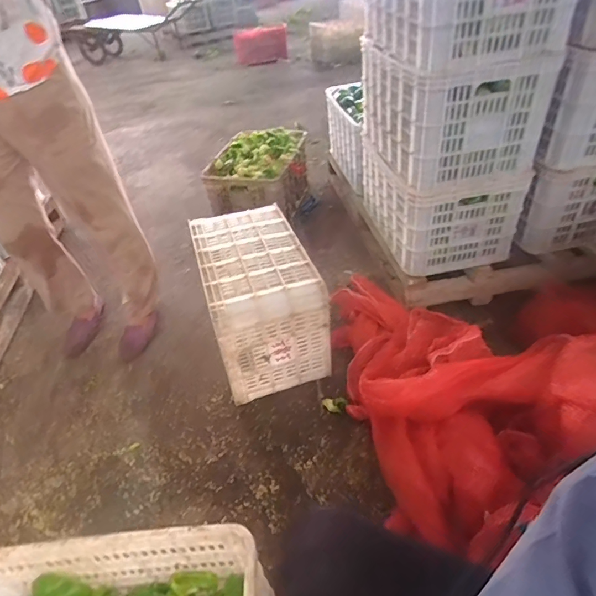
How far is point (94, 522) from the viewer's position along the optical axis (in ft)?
3.132

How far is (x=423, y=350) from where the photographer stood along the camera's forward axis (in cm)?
111.2

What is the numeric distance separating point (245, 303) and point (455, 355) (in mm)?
546

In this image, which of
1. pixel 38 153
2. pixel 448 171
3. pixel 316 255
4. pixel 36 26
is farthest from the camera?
pixel 316 255

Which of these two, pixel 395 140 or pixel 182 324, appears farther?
pixel 182 324

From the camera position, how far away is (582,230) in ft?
4.546

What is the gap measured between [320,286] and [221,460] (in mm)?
492

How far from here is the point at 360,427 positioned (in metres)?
1.090

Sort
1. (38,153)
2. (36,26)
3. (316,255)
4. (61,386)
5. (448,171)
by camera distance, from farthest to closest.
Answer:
(316,255)
(61,386)
(448,171)
(38,153)
(36,26)

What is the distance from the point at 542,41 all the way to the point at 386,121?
40.4 cm

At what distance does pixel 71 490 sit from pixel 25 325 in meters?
0.720

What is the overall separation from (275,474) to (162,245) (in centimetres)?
114.1

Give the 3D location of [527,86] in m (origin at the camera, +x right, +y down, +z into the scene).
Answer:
(0.566, -0.522, 1.050)

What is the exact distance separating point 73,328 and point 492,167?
4.458ft

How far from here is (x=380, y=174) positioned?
4.393ft

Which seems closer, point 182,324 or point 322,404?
point 322,404

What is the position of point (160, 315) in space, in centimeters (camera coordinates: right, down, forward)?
(-47.0, 6.0, 145.3)

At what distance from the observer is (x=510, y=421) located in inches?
38.34

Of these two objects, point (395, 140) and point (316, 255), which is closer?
point (395, 140)

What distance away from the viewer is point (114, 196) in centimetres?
111.6

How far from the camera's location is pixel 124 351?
4.426 feet

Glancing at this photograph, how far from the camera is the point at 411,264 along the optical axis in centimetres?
128.8

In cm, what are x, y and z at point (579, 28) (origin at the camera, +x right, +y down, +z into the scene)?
(66.1, -63.3, 99.9)
